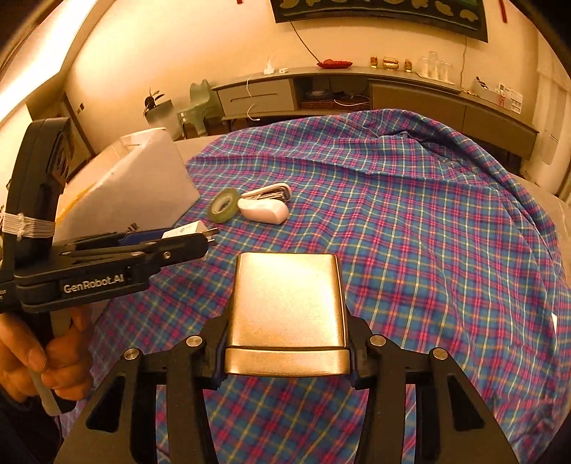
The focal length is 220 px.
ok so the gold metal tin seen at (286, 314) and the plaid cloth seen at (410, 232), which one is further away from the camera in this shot The plaid cloth.
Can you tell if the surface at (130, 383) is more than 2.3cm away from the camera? Yes.
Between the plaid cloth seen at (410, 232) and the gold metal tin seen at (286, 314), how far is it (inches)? About 7.0in.
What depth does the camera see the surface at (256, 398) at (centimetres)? About 13.4cm.
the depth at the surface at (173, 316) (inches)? About 7.5in.
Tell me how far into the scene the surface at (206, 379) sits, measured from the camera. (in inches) About 2.4in.
